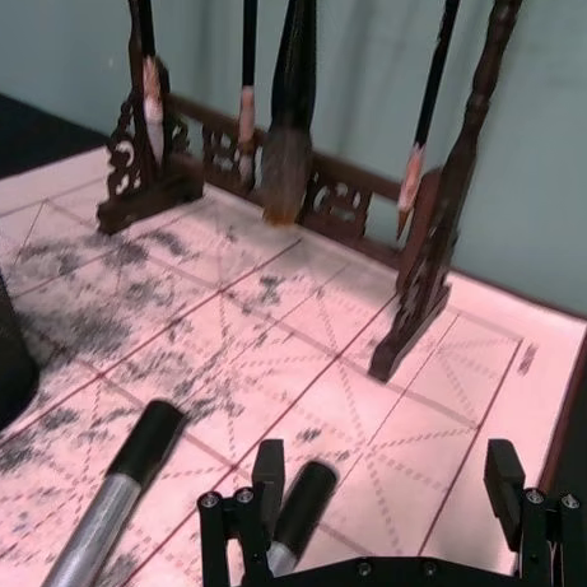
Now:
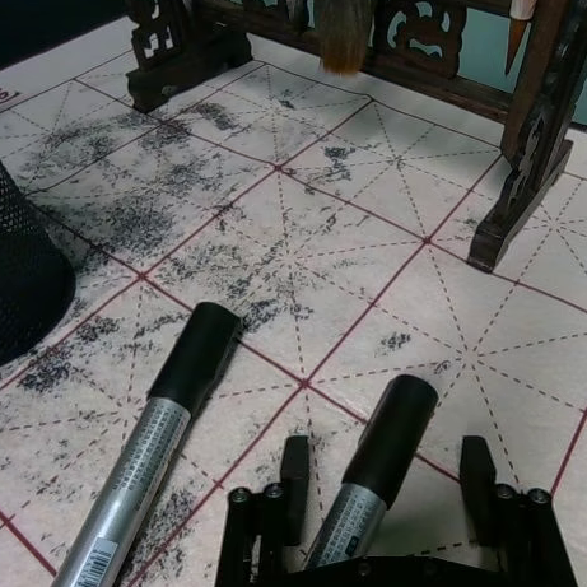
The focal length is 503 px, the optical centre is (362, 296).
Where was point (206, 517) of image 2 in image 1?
[146, 576]
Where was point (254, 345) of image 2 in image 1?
[194, 436]
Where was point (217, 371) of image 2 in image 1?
[163, 455]
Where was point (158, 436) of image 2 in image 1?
[114, 504]
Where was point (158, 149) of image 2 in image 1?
[119, 267]
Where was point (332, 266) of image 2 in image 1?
[261, 374]
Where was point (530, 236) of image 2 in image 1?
[417, 356]
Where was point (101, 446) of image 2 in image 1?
[57, 518]
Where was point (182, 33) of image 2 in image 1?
[149, 177]
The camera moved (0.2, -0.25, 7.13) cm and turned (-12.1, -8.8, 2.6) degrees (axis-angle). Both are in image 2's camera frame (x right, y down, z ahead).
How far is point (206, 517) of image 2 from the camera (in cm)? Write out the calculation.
In image 1: (146, 576)
Lens distortion: small
Without the rotation = (146, 576) rotated by (12.1, 8.8, -2.6) degrees = (256, 447)
Shift in y = 447 - 517 = -70 px
Pixels from centre = 447 - 296 = 151 px
Depth = (focal length * move down - pixels from centre * move ahead) / shift = (503 * (-0.25) - 151 * 7.13) / (-70) = (-125.75 - 1076.63) / (-70) = -1202.38 / (-70) = 17.2 cm
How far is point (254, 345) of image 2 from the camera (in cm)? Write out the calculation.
In image 1: (194, 436)
Lens distortion: small
Without the rotation = (194, 436) rotated by (12.1, 8.8, -2.6) degrees = (284, 328)
Shift in x = 284 - 254 = 30 px
Pixels from centre = 284 - 362 = -78 px
Depth = (focal length * move right - pixels from centre * move ahead) / shift = (503 * 0.2 - (-78) * 7.13) / 30 = (100.6 - (-556.14)) / 30 = 656.74 / 30 = 21.9 cm
